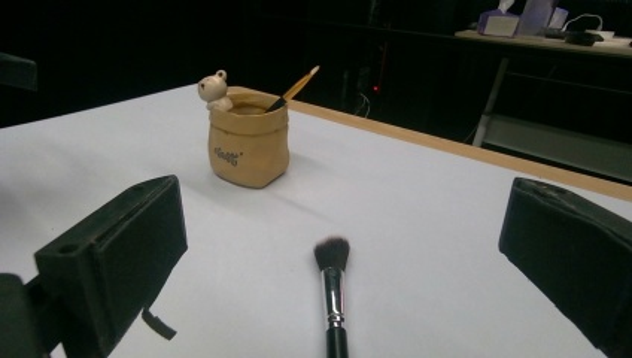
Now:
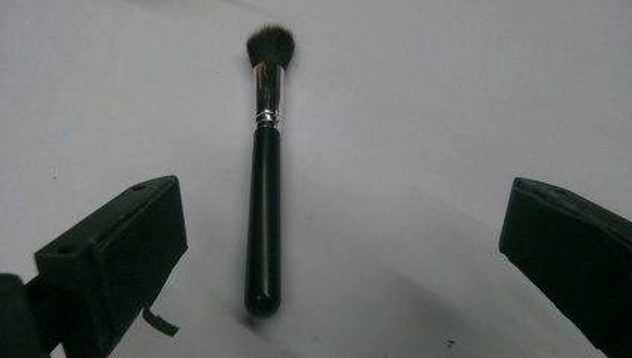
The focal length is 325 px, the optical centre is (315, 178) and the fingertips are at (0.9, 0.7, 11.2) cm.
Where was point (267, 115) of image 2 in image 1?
[336, 316]
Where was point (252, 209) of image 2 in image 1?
out of view
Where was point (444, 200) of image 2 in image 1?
out of view
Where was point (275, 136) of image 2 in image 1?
[343, 334]
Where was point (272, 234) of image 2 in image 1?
out of view
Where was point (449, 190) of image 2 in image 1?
out of view
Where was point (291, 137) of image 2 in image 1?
[353, 333]
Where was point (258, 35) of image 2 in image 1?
[324, 244]
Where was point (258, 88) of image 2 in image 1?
[327, 291]
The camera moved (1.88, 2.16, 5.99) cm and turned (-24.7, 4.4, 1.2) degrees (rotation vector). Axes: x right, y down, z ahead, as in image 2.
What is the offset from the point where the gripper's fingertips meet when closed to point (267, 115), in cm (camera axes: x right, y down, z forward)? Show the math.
In image 1: (336, 316)
Lens distortion: small
Without the rotation = (336, 316) rotated by (24.7, -4.4, -1.2) degrees = (311, 168)
Disparity in y = 168 − 115 = 53 px
Pixels from centre = 168 − 178 = -10 px
Depth = (focal length × move down − pixels from centre × move ahead) ÷ disparity = (325 × 2.16 − (-10) × 5.99) ÷ 53 = (702 − (-59.9)) ÷ 53 = 761.9 ÷ 53 = 14.4 cm
Right of the camera = (x − centre x) × depth ÷ focal length = (267 − 315) × 14.4 ÷ 325 = -2.1 cm
Down from the camera = (y − centre y) × depth ÷ focal length = (115 − 178) × 14.4 ÷ 325 = -2.8 cm
Offset = (right, down, depth) − fingertips = (-2.1, -2.8, 14.4) − (0.9, 0.7, 11.2) = (-3.0, -3.5, 3.2) cm
Between the fingers? no
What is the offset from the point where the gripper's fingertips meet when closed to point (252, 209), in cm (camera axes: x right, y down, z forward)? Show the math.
In image 1: out of view, so can't triangulate
Depth by eye ≈ 11.8 cm
Right of the camera = (x − centre x) × depth ÷ focal length = (252 − 315) × 11.8 ÷ 325 = -2.3 cm
Down from the camera = (y − centre y) × depth ÷ focal length = (209 − 178) × 11.8 ÷ 325 = 1.1 cm
Offset = (right, down, depth) − fingertips = (-2.3, 1.1, 11.8) − (0.9, 0.7, 11.2) = (-3.2, 0.4, 0.6) cm
Between the fingers? maybe
